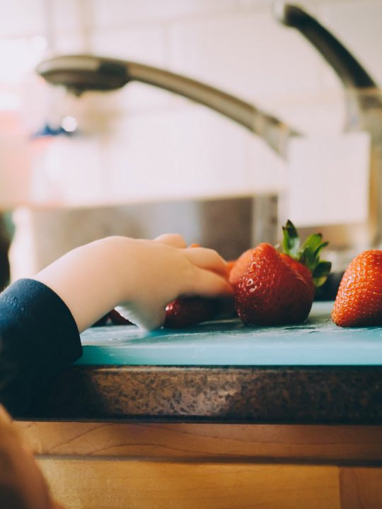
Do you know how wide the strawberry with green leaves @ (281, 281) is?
Roughly 3.9 centimeters.
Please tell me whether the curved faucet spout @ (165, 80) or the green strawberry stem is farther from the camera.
The curved faucet spout is more distant.
